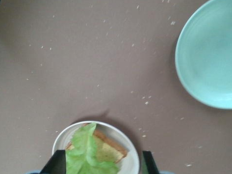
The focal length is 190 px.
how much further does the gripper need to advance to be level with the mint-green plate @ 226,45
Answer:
19 cm
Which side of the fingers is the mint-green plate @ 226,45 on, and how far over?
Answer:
right 21 cm
